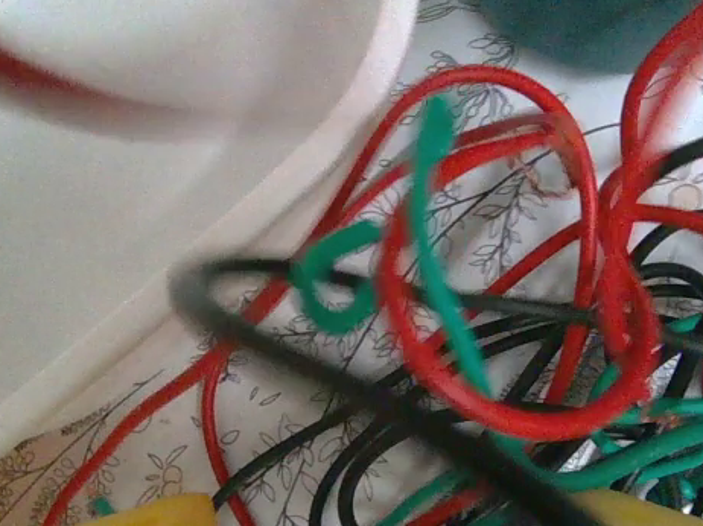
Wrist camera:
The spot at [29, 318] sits 158 mm from the camera.
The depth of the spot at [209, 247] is 91 mm.
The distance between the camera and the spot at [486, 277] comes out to 151 mm.
